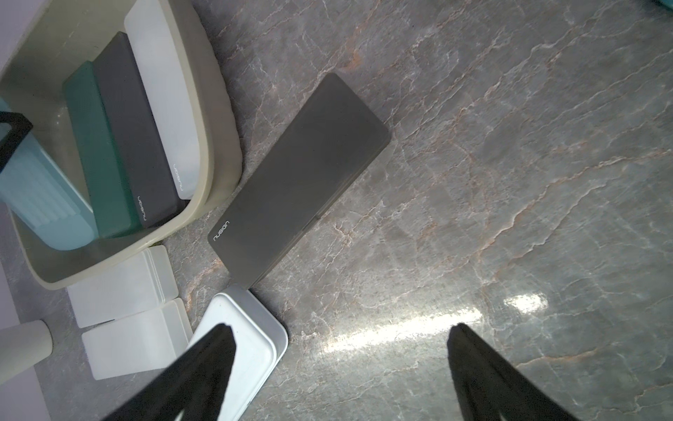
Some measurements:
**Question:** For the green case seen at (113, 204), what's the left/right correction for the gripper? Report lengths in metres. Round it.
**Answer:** left by 0.26

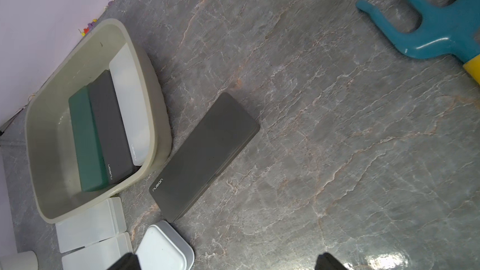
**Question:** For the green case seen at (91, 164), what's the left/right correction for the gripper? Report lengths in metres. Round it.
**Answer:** left by 0.26

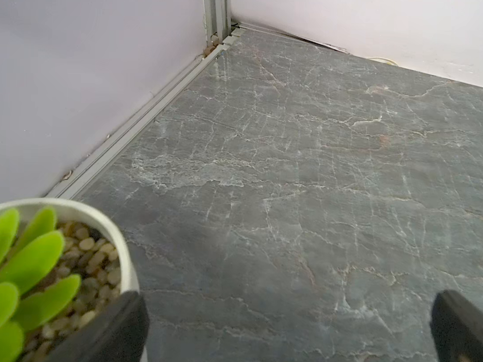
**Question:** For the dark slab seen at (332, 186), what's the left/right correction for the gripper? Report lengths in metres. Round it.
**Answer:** right by 0.04

